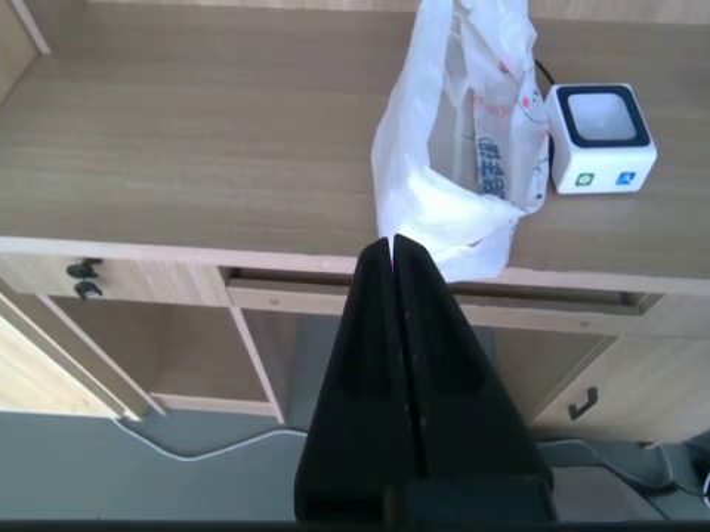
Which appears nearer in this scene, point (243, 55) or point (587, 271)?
point (587, 271)

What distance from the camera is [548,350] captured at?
878 mm

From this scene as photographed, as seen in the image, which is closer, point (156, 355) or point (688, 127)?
point (688, 127)

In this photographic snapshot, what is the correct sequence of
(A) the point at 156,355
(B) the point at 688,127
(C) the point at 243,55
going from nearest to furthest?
(B) the point at 688,127 → (C) the point at 243,55 → (A) the point at 156,355

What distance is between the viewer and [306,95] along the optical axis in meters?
0.645

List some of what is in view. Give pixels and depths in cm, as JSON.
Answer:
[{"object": "bag", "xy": [453, 133], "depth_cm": 59.8}]

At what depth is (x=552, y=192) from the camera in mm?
551

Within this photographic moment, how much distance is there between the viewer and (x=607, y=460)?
109.2cm

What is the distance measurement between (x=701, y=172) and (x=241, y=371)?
892mm

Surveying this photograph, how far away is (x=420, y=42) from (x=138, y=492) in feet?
3.462

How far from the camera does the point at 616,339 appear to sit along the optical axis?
25.39 inches

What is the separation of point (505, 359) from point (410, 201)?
840mm

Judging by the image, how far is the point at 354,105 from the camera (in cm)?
63.5

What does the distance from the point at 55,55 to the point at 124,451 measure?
836mm

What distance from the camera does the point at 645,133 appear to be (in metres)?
0.525

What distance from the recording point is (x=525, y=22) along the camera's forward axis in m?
0.578

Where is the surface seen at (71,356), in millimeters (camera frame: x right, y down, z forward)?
(-485, 156, 810)

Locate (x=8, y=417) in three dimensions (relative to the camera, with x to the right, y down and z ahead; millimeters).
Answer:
(-830, 363, 1122)
